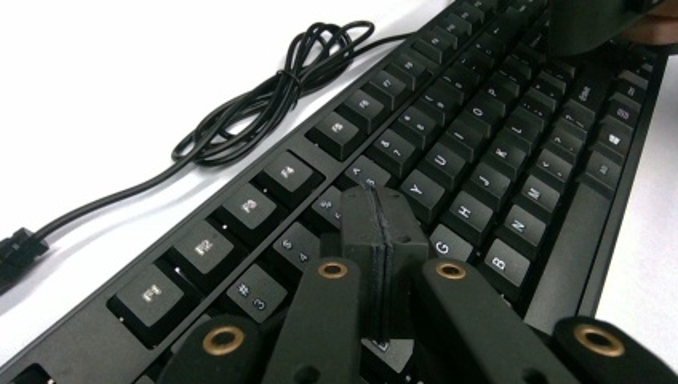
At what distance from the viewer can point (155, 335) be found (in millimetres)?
92

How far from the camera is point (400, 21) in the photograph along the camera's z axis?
226mm

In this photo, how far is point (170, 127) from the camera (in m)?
0.155

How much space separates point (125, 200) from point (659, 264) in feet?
0.731

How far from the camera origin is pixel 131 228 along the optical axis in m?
0.127

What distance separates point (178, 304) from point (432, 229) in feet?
0.281

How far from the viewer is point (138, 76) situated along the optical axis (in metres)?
0.169

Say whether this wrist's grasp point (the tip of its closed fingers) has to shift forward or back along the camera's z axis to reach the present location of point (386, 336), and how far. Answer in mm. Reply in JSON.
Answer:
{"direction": "back", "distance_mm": 34}

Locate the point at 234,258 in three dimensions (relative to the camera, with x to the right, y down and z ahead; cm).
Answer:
(-3.1, 2.1, 10.6)

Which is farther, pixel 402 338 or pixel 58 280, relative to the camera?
pixel 58 280

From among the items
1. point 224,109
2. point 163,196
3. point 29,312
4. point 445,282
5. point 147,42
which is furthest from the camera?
point 147,42

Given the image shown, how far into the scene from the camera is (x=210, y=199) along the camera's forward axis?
0.381 feet

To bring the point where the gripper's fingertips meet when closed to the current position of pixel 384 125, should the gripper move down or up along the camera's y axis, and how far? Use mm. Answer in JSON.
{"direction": "up", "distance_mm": 34}

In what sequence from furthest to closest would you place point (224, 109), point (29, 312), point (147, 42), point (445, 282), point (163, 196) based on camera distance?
point (147, 42), point (224, 109), point (163, 196), point (29, 312), point (445, 282)

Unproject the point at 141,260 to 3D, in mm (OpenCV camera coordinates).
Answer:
(-59, 21, 103)

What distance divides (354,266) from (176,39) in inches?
7.08

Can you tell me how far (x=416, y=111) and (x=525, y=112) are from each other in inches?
2.21

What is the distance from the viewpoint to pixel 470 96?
6.54 inches

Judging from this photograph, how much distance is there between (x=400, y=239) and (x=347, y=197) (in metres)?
0.026

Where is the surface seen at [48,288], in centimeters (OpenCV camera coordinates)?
(-9.4, 3.2, 11.2)

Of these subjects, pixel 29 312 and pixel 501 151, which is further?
pixel 501 151

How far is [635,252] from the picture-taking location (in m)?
0.150

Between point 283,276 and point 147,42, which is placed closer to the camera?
point 283,276

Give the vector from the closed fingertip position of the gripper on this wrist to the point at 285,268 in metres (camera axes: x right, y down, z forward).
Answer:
(-0.027, 0.017, -0.005)

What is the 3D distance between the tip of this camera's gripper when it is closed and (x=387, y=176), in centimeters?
2.1

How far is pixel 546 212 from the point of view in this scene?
5.21 inches

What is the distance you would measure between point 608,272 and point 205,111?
0.190m
